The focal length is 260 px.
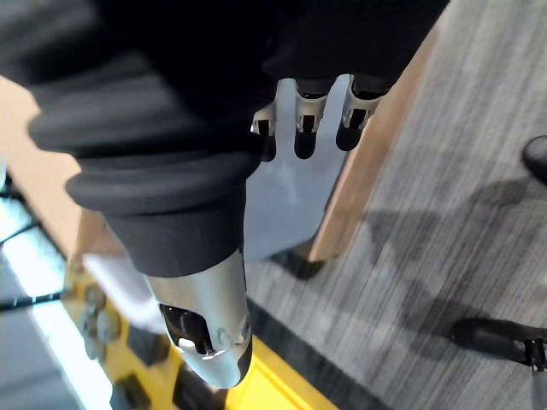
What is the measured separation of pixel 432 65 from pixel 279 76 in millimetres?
646

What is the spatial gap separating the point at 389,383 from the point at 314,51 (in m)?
0.723

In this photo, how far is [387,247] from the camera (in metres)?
0.587

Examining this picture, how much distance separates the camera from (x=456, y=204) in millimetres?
518

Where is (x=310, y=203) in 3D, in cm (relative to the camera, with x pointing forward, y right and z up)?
(44.6, 7.4, 1.8)

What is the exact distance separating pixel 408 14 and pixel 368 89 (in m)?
0.054

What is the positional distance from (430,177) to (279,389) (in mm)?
516

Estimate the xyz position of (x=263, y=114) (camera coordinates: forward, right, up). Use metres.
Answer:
(0.131, -0.002, 0.051)

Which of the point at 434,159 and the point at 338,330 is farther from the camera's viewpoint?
the point at 338,330

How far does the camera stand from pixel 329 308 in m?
0.664

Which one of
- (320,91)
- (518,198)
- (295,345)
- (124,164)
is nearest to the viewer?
(124,164)

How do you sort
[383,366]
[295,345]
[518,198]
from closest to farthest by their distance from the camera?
1. [518,198]
2. [383,366]
3. [295,345]

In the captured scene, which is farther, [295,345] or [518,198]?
[295,345]

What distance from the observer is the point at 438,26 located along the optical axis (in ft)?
1.706

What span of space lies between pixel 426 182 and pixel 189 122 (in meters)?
0.608

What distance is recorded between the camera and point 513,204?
1.545 ft

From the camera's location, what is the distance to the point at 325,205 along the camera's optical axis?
484mm

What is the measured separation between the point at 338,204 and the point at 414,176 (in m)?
0.187

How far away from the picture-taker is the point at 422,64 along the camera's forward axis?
20.65 inches

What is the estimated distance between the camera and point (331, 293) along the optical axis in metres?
0.662

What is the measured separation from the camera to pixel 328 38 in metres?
0.057

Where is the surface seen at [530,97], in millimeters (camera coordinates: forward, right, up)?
(455, 471, 209)

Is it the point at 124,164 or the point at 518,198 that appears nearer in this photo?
the point at 124,164
